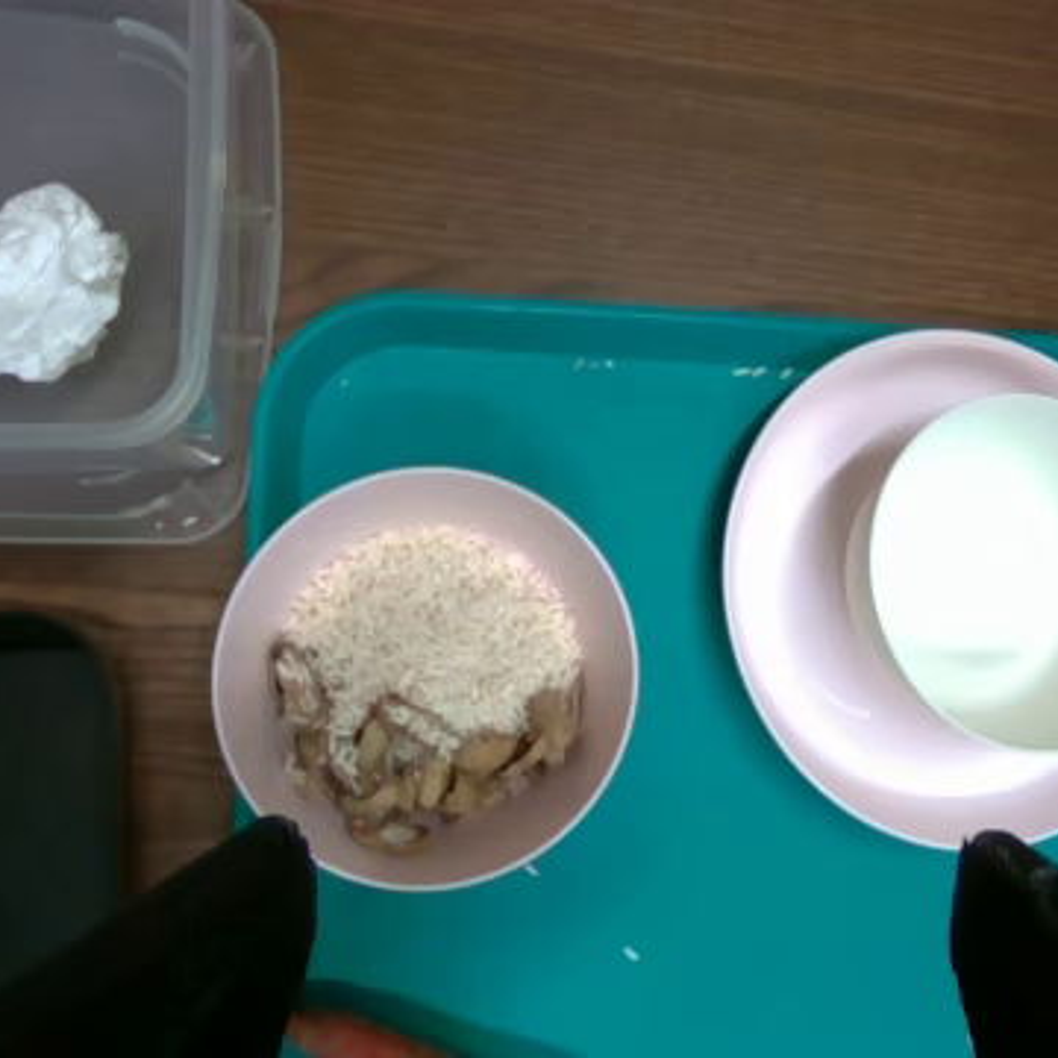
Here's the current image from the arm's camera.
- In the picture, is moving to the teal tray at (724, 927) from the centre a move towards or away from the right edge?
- Towards.
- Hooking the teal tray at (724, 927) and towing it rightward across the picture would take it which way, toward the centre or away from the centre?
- Away from the centre.
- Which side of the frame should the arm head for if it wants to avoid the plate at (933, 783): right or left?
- Left.
